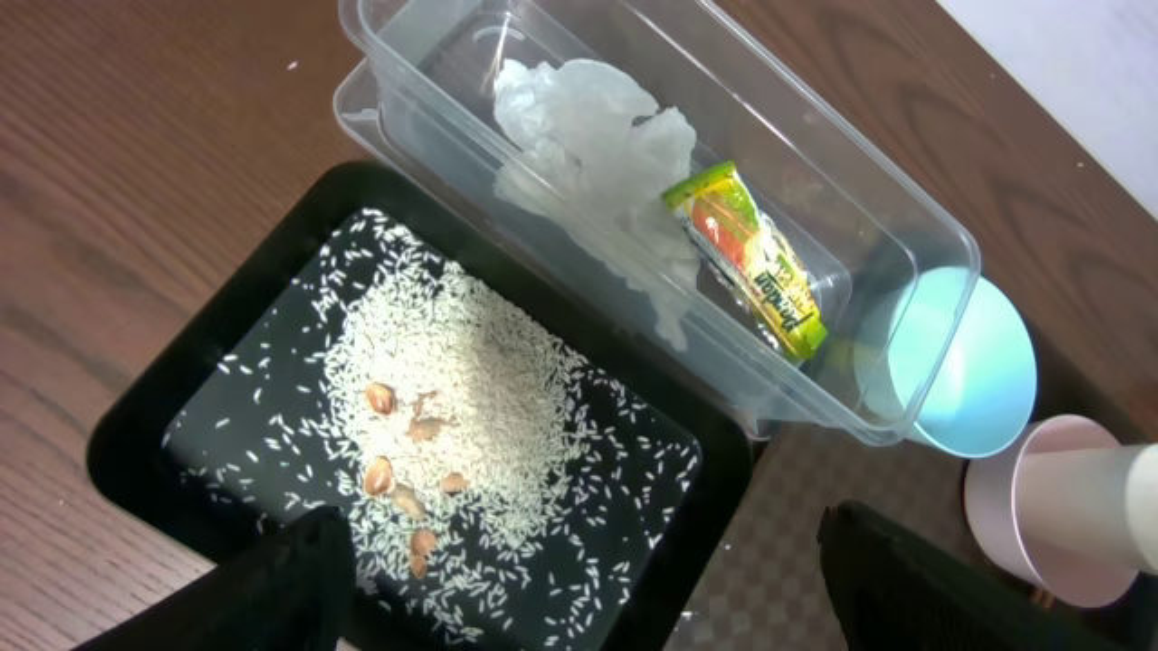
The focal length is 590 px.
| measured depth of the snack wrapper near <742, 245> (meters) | 0.36 |
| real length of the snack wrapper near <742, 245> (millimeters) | 134 |
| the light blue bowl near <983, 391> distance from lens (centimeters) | 40 |
